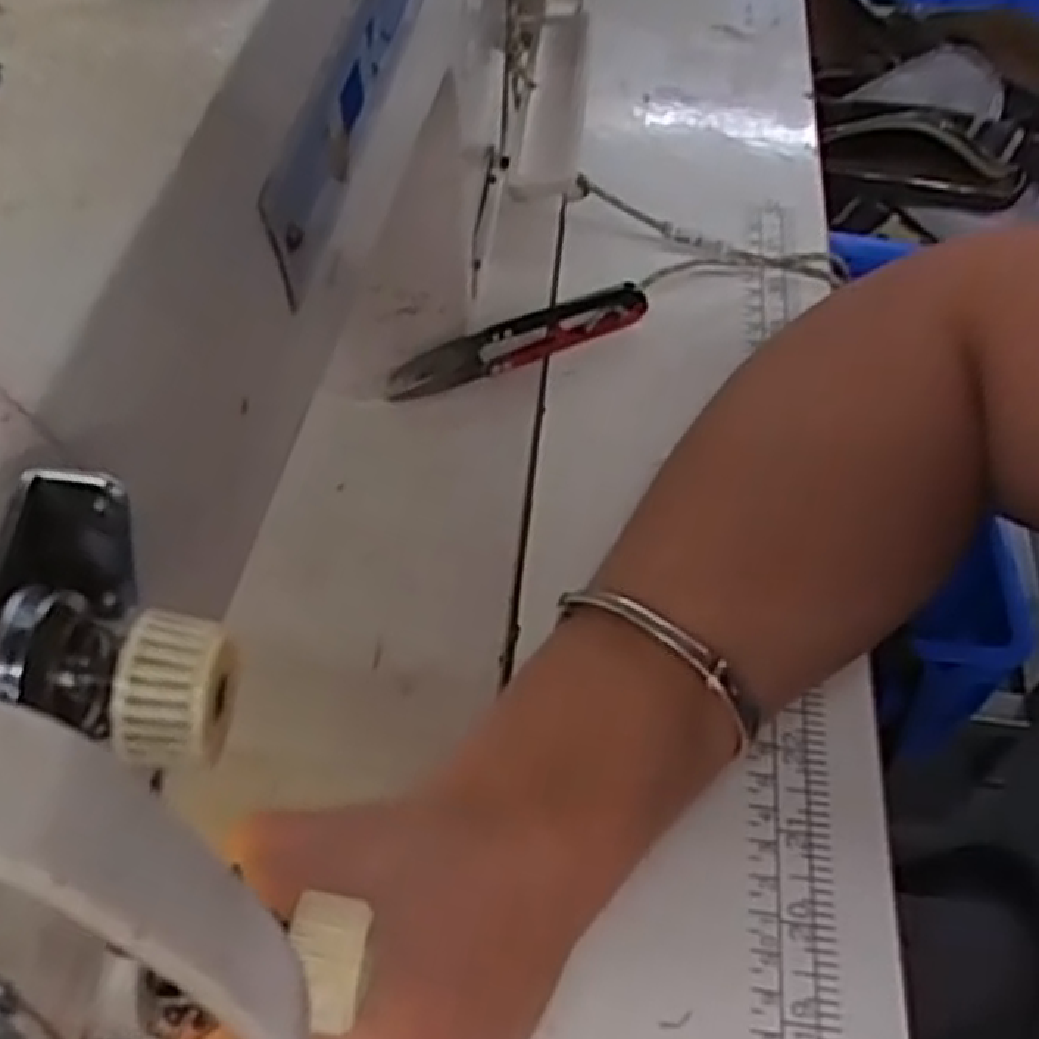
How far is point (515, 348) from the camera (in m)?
0.423
